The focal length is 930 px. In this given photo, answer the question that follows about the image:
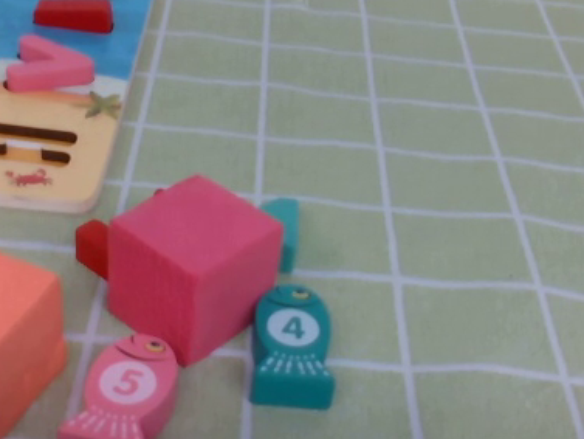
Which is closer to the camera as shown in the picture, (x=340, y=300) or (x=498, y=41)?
(x=340, y=300)

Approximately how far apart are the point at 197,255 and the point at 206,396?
0.147 feet

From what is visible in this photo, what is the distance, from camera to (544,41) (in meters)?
0.509

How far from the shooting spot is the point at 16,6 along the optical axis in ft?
1.447

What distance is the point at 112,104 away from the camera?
0.389 m

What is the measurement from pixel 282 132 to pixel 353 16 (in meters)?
0.123

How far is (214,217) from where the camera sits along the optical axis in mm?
289

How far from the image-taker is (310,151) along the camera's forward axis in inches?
15.64

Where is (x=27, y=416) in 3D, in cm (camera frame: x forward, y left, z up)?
(26.5, 7.6, -5.7)

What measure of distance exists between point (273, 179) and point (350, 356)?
3.85 inches

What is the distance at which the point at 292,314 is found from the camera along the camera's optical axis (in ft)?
0.968

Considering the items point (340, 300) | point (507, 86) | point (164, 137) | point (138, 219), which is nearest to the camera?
point (138, 219)

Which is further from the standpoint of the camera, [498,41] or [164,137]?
[498,41]

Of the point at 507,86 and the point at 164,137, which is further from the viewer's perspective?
the point at 507,86

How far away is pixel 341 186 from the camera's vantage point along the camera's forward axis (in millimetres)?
381

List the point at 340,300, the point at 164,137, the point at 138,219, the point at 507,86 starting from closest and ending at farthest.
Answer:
the point at 138,219 < the point at 340,300 < the point at 164,137 < the point at 507,86

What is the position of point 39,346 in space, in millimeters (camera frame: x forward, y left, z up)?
(259, 71, -36)

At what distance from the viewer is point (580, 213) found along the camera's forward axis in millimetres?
391

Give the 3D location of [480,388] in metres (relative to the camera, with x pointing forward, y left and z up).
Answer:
(0.305, -0.061, -0.055)

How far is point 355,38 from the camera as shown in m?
0.482

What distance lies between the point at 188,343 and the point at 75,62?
0.164 meters

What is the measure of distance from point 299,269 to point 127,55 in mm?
148

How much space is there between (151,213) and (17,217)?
72mm
